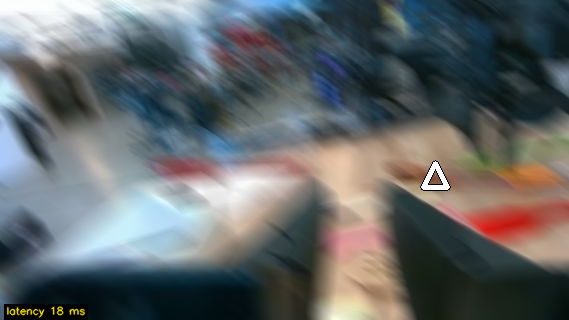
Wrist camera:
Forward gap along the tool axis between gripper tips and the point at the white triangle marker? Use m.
0.256
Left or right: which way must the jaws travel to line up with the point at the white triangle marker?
right
